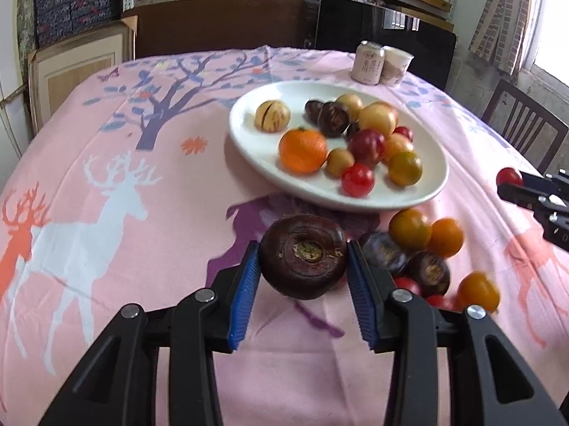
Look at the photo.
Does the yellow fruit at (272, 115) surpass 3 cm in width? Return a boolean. true
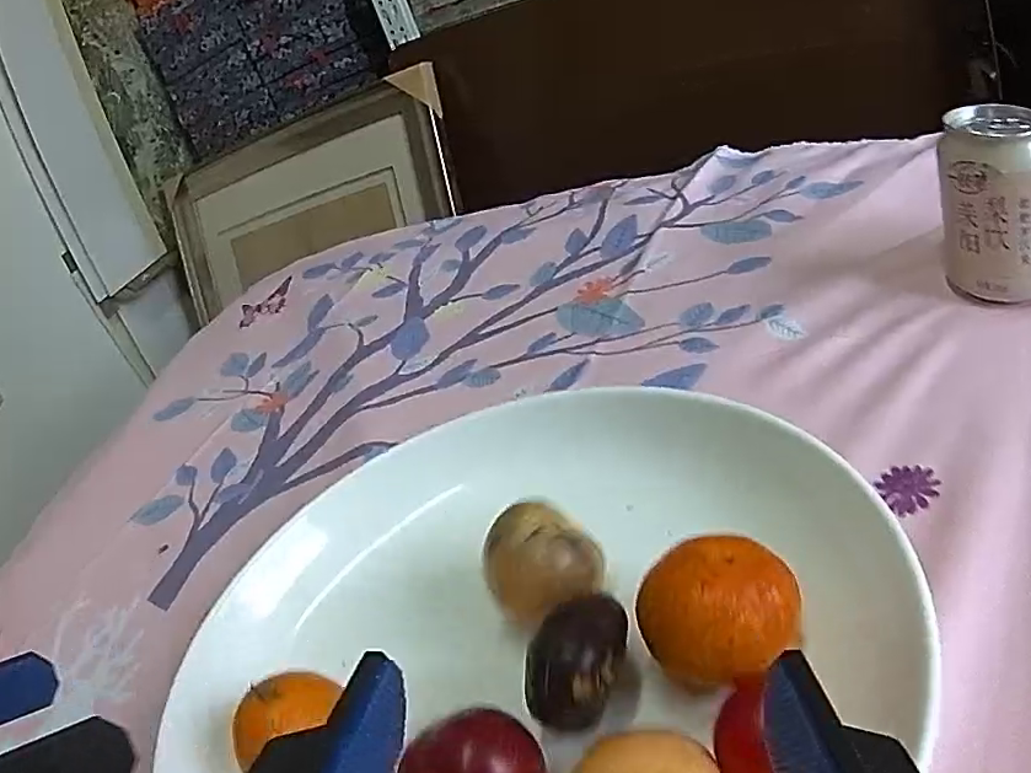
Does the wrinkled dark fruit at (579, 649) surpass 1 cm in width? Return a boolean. true
